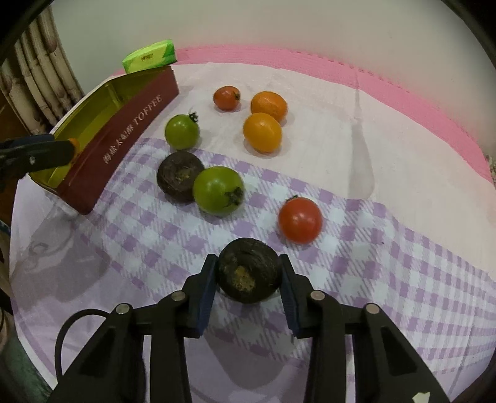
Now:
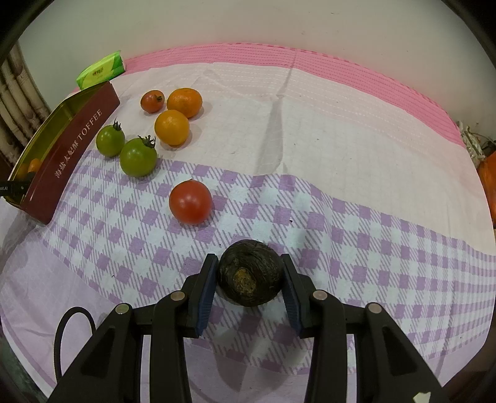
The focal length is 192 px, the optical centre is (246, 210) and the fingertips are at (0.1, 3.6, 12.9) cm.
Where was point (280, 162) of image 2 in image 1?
[373, 189]
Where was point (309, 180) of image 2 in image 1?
[391, 209]
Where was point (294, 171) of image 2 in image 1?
[383, 200]
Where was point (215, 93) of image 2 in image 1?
[294, 102]
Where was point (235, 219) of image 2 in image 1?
[335, 240]
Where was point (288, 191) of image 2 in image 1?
[381, 218]
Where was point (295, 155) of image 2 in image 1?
[382, 183]
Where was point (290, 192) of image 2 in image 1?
[382, 219]
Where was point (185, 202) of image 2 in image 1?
[299, 220]
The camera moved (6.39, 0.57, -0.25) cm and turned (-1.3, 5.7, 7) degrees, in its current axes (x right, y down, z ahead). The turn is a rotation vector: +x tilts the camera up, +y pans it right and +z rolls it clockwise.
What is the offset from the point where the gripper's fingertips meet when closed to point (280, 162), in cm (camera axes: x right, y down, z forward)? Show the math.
Match in image 1: (373, 189)
Lens distortion: too large to triangulate
Estimated depth ≈ 15.0 cm
Right of the camera = (x − centre x) × depth / focal length = (280 − 246) × 15.0 / 192 = 2.7 cm
Down from the camera = (y − centre y) × depth / focal length = (162 − 210) × 15.0 / 192 = -3.8 cm
From the fingertips = (right, down, depth) − fingertips = (2.7, -3.8, 15.0) − (0.1, 3.6, 12.9) = (2.6, -7.4, 2.1) cm
Would the fingertips close on that exact spot? no
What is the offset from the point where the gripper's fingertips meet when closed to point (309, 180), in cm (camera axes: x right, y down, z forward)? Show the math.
Match in image 1: (391, 209)
Lens distortion: too large to triangulate
Estimated depth ≈ 14.9 cm
Right of the camera ≈ 5.1 cm
Down from the camera ≈ -2.4 cm
From the fingertips = (right, down, depth) − fingertips = (5.1, -2.4, 14.9) − (0.1, 3.6, 12.9) = (5.0, -6.0, 2.0) cm
Would the fingertips close on that exact spot? no
